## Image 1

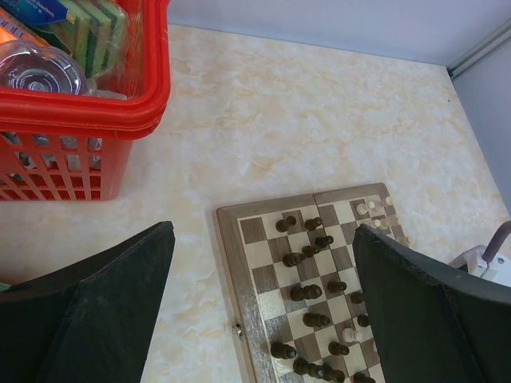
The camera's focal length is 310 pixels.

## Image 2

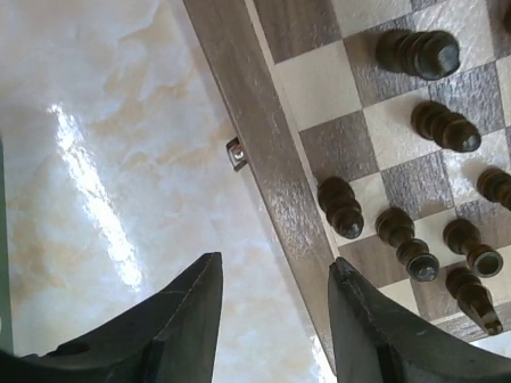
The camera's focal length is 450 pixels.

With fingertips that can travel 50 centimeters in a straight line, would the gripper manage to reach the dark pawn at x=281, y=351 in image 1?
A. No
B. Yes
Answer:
B.
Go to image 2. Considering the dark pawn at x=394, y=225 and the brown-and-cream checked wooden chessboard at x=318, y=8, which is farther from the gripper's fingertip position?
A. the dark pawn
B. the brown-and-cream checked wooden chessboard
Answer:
B.
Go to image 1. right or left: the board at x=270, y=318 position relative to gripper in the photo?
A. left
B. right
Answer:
B.
